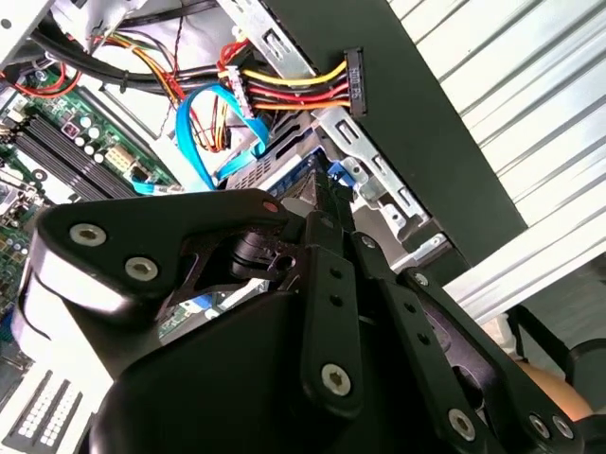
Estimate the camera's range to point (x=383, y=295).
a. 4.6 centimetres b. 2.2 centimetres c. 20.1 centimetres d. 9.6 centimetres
d
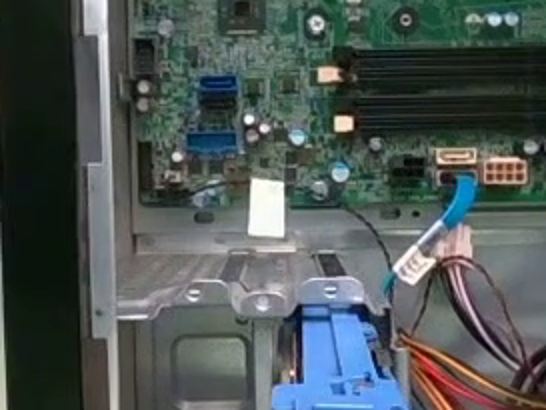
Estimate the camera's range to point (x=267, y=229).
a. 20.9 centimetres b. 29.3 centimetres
b
